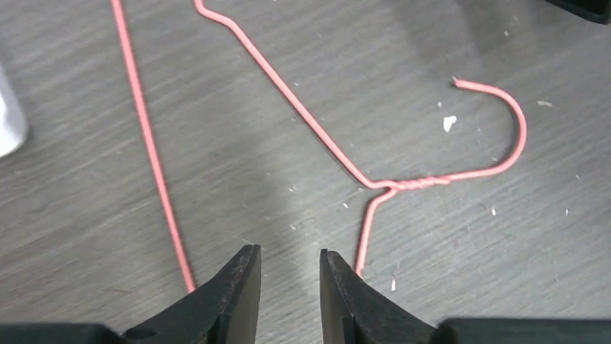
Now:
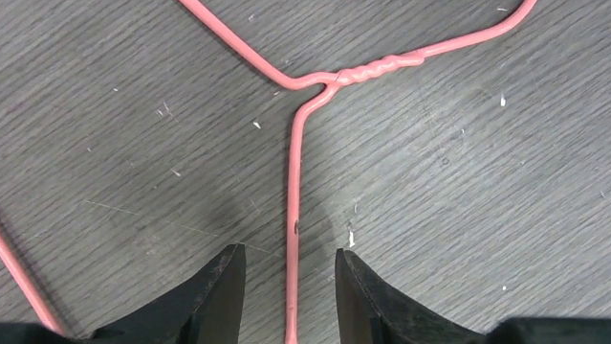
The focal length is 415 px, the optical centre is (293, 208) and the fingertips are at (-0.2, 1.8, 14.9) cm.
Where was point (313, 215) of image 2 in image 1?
[371, 266]
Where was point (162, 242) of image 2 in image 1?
[275, 270]
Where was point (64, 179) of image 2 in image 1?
[225, 221]
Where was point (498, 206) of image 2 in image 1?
[488, 277]
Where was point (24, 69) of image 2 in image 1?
[219, 155]
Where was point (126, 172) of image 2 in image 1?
[263, 222]
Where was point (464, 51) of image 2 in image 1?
[471, 179]
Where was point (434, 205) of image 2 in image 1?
[447, 270]
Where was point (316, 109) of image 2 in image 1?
[382, 201]
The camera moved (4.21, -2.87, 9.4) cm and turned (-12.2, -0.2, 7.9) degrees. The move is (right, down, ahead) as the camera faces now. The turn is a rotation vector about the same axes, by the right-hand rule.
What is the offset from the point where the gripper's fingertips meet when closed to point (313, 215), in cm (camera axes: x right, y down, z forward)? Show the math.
Same point in image 1: (371, 266)
Lens distortion: small
With the camera's turn undone = (371, 266) rotated by (12.2, 0.2, -7.9) degrees = (373, 166)
Disparity in x = 373 - 313 = 60 px
Pixels from centre = 373 - 293 = 80 px
Depth = (focal length × move right - pixels from centre × move ahead) / disparity = (415 × 4.21 - 80 × 9.4) / 60 = (1747.15 - 752) / 60 = 995.15 / 60 = 16.6 cm
Right of the camera = (x - centre x) × depth / focal length = (313 - 293) × 16.6 / 415 = 0.8 cm
Down from the camera = (y - centre y) × depth / focal length = (215 - 208) × 16.6 / 415 = 0.3 cm
Offset = (right, down, depth) - fingertips = (0.8, 0.3, 16.6) - (-0.2, 1.8, 14.9) = (1.0, -1.5, 1.7) cm
Between the fingers? no
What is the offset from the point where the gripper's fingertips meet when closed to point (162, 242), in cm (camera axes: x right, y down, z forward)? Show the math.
Same point in image 1: (275, 270)
Lens distortion: small
With the camera's turn undone = (275, 270) rotated by (12.2, 0.2, -7.9) degrees = (279, 183)
Disparity in x = 279 - 162 = 117 px
Pixels from centre = 279 - 293 = -14 px
Depth = (focal length × move right - pixels from centre × move ahead) / disparity = (415 × 4.21 - (-14) × 9.4) / 117 = (1747.15 - (-131.6)) / 117 = 1878.75 / 117 = 16.1 cm
Right of the camera = (x - centre x) × depth / focal length = (162 - 293) × 16.1 / 415 = -5.1 cm
Down from the camera = (y - centre y) × depth / focal length = (242 - 208) × 16.1 / 415 = 1.3 cm
Offset = (right, down, depth) - fingertips = (-5.1, 1.3, 16.1) - (-0.2, 1.8, 14.9) = (-4.9, -0.5, 1.2) cm
Between the fingers? maybe
